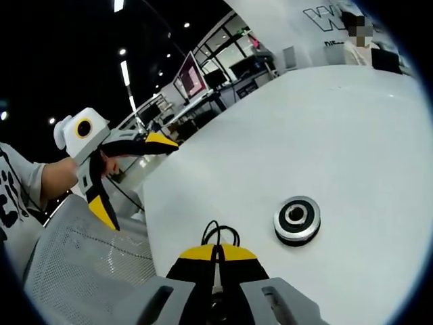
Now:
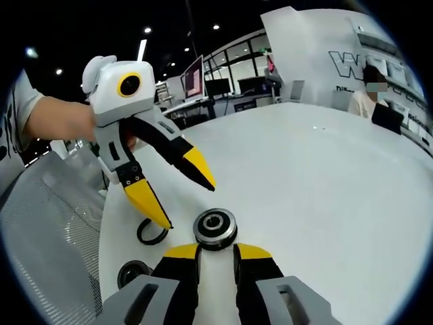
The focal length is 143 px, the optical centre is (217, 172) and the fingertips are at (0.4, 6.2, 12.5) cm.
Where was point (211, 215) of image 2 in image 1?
[292, 206]
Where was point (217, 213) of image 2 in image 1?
[297, 203]
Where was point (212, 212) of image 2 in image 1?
[292, 203]
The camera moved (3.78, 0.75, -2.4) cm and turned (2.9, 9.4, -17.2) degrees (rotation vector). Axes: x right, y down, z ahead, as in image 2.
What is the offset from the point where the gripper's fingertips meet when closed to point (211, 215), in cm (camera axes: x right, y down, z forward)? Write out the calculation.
In image 1: (292, 206)
Lens distortion: too large to triangulate
Estimated depth ≈ 13.6 cm
Right of the camera = (x - centre x) · depth / focal length = (211 - 217) · 13.6 / 143 = -0.6 cm
Down from the camera = (y - centre y) · depth / focal length = (215 - 172) · 13.6 / 143 = 4.1 cm
Offset = (right, down, depth) - fingertips = (-0.6, 4.1, 13.6) - (0.4, 6.2, 12.5) = (-1.0, -2.1, 1.1) cm
Between the fingers? no
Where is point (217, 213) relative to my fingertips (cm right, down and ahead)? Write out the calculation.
In image 1: (297, 203)
Lens distortion: too large to triangulate
Estimated depth ≈ 13.8 cm
Right of the camera = (x - centre x) · depth / focal length = (217 - 217) · 13.8 / 143 = 0.0 cm
Down from the camera = (y - centre y) · depth / focal length = (213 - 172) · 13.8 / 143 = 4.0 cm
Offset = (right, down, depth) - fingertips = (0.0, 4.0, 13.8) - (0.4, 6.2, 12.5) = (-0.4, -2.2, 1.3) cm
Between the fingers? no
